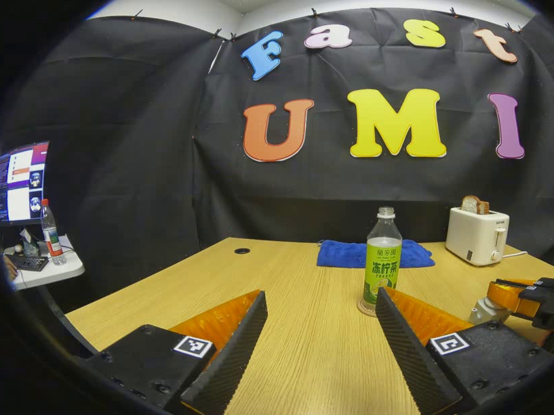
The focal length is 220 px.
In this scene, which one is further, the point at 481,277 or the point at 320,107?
the point at 320,107

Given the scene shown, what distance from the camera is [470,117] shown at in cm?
45.8

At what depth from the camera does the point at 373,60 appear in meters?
0.596

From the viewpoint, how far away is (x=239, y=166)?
2.671 feet

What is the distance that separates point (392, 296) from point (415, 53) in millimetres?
1004

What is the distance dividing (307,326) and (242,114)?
0.865 m

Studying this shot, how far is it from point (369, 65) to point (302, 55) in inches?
12.01

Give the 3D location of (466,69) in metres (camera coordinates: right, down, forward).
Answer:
(0.710, -0.644, 0.411)

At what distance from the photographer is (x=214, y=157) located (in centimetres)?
84.0

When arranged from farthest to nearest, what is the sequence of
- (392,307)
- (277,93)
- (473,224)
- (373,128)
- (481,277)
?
(277,93), (373,128), (473,224), (481,277), (392,307)

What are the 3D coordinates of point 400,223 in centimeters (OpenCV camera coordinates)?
(40.6, 6.2, 62.5)

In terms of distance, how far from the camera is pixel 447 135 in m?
0.516

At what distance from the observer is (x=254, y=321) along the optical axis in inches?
4.63

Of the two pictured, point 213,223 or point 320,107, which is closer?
point 320,107

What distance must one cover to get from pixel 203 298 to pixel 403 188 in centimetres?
66.5

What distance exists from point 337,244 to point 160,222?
0.666 m

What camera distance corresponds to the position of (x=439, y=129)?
0.529m

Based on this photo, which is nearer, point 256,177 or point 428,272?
point 428,272

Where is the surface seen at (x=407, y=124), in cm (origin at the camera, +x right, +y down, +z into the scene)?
(43.0, -32.7, 57.6)

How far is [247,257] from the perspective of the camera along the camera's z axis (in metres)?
0.611

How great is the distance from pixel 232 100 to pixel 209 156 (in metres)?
0.304

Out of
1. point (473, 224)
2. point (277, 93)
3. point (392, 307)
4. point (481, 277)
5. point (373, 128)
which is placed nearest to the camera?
point (392, 307)

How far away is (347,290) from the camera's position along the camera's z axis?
0.391 metres
